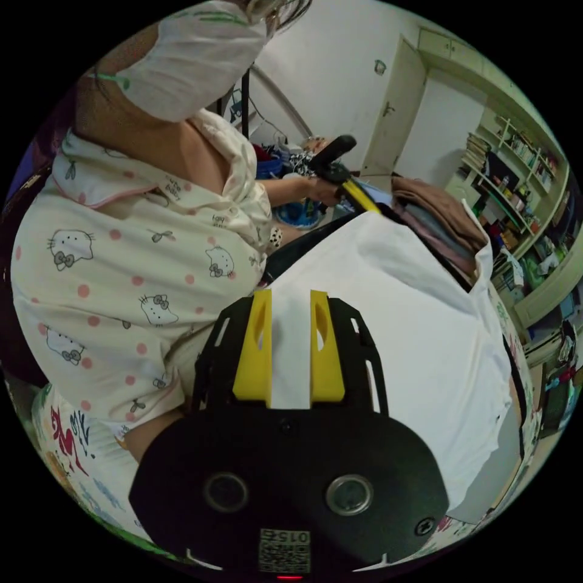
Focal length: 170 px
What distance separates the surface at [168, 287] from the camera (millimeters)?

232 mm

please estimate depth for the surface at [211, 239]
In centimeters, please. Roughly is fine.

28 cm

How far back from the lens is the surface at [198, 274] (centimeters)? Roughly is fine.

27 cm

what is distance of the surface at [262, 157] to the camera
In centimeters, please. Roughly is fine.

122 cm

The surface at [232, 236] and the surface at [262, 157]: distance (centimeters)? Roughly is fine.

143 cm

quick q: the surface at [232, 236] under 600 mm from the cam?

yes

